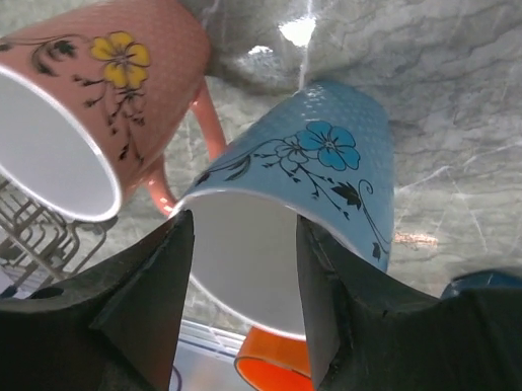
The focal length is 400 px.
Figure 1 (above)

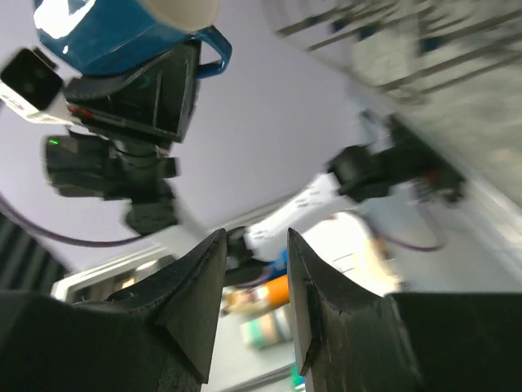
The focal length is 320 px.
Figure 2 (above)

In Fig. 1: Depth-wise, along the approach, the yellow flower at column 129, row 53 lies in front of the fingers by 2 inches.
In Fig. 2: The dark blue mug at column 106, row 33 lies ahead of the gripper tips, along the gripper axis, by 5 inches.
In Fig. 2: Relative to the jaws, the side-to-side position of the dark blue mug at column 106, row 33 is 4 inches to the left.
